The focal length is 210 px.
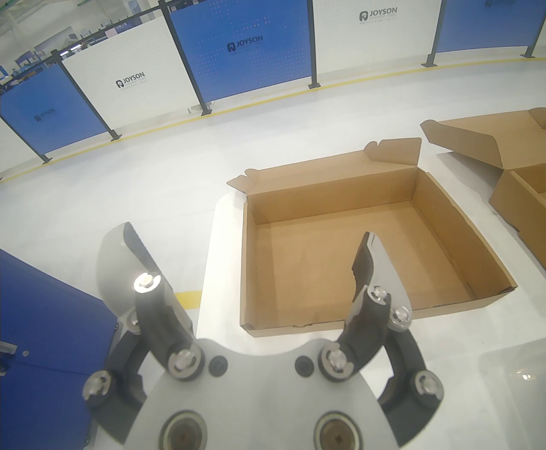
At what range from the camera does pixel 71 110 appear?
8.721 feet

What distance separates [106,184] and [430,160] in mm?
2734

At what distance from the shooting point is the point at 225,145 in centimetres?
216.6

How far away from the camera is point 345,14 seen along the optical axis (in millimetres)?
2096

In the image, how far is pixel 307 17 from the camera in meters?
2.112

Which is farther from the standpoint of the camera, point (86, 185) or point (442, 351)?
point (86, 185)

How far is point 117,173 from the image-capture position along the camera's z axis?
2279 millimetres

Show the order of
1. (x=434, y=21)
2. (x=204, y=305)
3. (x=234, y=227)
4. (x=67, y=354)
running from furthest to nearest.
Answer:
(x=434, y=21)
(x=67, y=354)
(x=234, y=227)
(x=204, y=305)

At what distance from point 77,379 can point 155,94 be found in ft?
10.301

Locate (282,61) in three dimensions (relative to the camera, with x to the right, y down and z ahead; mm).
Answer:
(226, -2037, 2465)

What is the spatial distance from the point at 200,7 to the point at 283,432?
312.4 cm

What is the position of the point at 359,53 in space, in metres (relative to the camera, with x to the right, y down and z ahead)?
(1.184, -2.142, 2.417)

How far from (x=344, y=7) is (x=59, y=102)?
3.793 metres

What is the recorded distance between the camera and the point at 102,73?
94.10 inches

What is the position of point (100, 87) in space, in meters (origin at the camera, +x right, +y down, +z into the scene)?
(-2.150, -1.807, 2.506)

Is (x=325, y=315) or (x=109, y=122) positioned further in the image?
(x=109, y=122)

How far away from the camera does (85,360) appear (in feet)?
2.812

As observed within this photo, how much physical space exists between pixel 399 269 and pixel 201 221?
1385 millimetres

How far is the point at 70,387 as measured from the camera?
76.7cm

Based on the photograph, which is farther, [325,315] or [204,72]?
[204,72]

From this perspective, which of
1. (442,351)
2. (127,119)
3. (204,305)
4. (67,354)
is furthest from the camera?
(127,119)

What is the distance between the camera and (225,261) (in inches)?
14.89

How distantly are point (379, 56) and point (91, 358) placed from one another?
12.807ft
